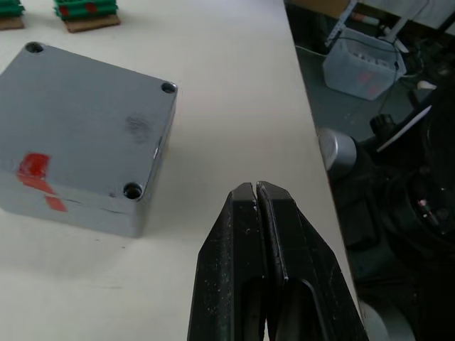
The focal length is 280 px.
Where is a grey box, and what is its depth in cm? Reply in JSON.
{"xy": [86, 122], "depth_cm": 13.0}
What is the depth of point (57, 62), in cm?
14.1
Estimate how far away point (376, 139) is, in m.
0.470
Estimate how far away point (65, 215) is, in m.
0.142
